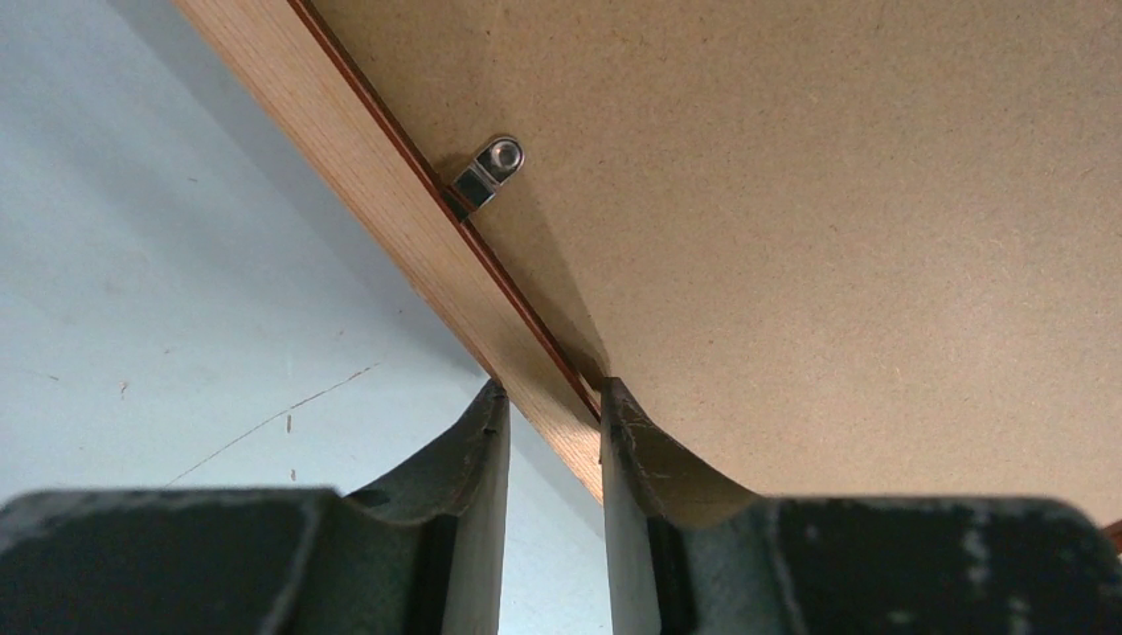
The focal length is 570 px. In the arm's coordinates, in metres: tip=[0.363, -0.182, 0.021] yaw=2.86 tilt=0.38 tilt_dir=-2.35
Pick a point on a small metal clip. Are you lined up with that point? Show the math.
Small metal clip: pixel (490, 169)
Spot straight below the gripper: (558, 390)
Error right in the image ≈ -0.013 m
Error up in the image ≈ 0.058 m
Image right, in the arm's axes = (cos(yaw), sin(yaw)) = (cos(2.86), sin(2.86)) = (-0.961, 0.278)
Image up, in the arm's axes = (-sin(yaw), cos(yaw)) = (-0.278, -0.961)
Move = error right × image right + error up × image up = -0.013 × (-0.961, 0.278) + 0.058 × (-0.278, -0.961) = (-0.004, -0.059) m
New position = tip + move = (0.363, -0.182) + (-0.004, -0.059) = (0.359, -0.241) m
Length of the move = √((-0.004)² + (-0.059)²) = 0.059 m
Lined up (within 0.02 m)? 0.059 ≥ 0.02, so no
